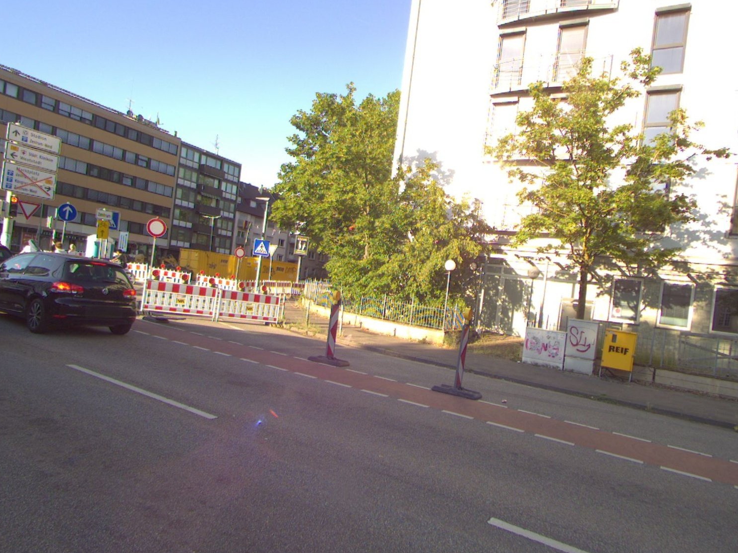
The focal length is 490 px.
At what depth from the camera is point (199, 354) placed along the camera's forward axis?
30.3 ft

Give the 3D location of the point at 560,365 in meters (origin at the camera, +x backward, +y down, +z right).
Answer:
(-13.20, 2.35, 5.26)

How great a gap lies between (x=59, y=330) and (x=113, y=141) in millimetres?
60011

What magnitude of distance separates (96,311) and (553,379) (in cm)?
1002

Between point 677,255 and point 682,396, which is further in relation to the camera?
point 677,255

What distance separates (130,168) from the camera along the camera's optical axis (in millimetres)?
63753

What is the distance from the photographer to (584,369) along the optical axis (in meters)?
12.9

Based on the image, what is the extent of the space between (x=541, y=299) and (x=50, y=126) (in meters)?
57.9

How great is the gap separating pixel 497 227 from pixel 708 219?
719 cm

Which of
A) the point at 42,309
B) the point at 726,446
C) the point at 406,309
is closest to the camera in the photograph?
the point at 726,446

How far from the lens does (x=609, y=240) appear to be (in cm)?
1446

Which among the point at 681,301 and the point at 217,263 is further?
the point at 217,263

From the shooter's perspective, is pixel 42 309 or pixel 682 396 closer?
pixel 42 309

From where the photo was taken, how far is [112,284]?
961 cm

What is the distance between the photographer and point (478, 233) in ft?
63.8

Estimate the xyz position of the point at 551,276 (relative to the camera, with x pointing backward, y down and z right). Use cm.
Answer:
(-1900, 2, 716)

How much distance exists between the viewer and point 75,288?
9144 mm

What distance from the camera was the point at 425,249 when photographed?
1792 centimetres

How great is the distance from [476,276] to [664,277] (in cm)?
687

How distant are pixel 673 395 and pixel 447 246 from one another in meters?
8.07

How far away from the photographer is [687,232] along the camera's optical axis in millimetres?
16785

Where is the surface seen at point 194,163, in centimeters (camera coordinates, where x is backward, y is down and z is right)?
(-7232, -1576, -2522)

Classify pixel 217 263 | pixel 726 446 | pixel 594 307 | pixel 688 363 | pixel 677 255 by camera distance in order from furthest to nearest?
pixel 217 263 > pixel 594 307 > pixel 677 255 > pixel 688 363 > pixel 726 446
